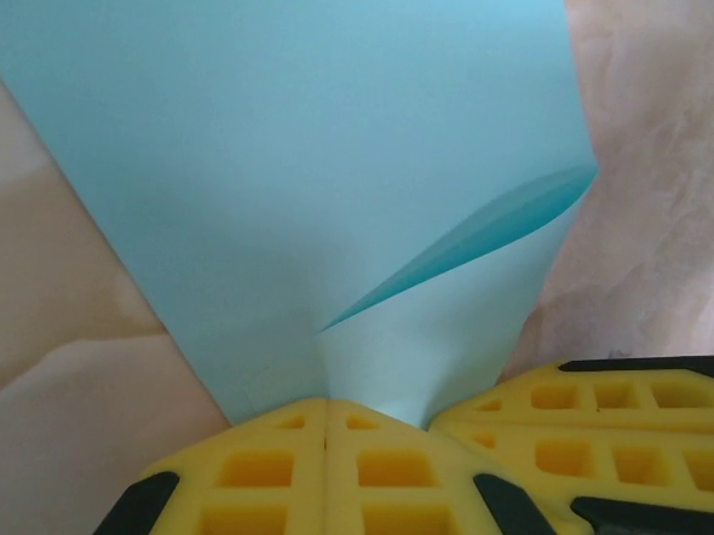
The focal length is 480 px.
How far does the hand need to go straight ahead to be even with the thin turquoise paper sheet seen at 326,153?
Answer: 8 millimeters
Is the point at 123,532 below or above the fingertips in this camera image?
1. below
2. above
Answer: 1
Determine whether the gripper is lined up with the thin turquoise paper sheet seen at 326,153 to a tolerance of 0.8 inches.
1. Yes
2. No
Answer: 2
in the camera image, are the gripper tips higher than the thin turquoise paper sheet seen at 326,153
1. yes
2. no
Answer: 2
